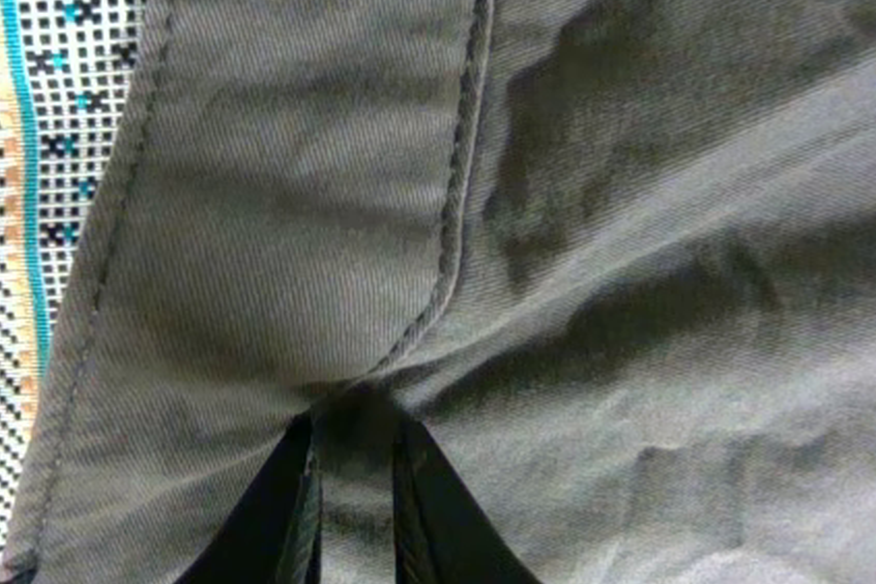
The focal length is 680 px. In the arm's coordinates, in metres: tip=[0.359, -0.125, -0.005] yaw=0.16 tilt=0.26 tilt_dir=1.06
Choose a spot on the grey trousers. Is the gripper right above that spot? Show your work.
Grey trousers: at (564, 170)
Spot straight below the gripper: (352, 445)
Offset right in the image ≈ 0.029 m
Offset up in the image ≈ 0.041 m
Image right, in the arm's axes = (cos(yaw), sin(yaw)) = (cos(0.16), sin(0.16)) = (0.987, 0.159)
Image up, in the arm's axes = (-sin(yaw), cos(yaw)) = (-0.159, 0.987)
Move = offset right × image right + offset up × image up = 0.029 × (0.987, 0.159) + 0.041 × (-0.159, 0.987) = (0.022, 0.045) m
Target = tip + move = (0.359, -0.125) + (0.022, 0.045) = (0.381, -0.080) m
Length of the move = √(0.022² + 0.045²) = 0.050 m
Lined up (within 0.02 m)? 0.050 ≥ 0.02, so no
